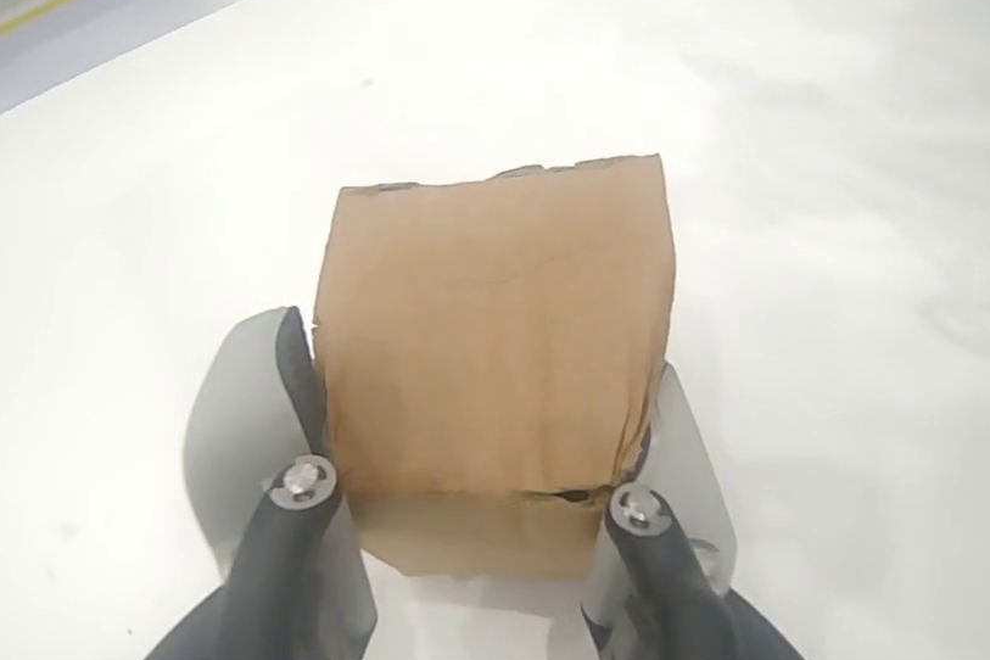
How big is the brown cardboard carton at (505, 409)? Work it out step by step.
Actual size ≈ 9.0 cm
Edge pixels: (482, 181), (522, 571)
Size in the image = sqrt((522 - 482)^2 + (571 - 181)^2) = 392 px
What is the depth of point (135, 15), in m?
2.089
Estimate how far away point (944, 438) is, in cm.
18.7
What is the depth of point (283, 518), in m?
0.087
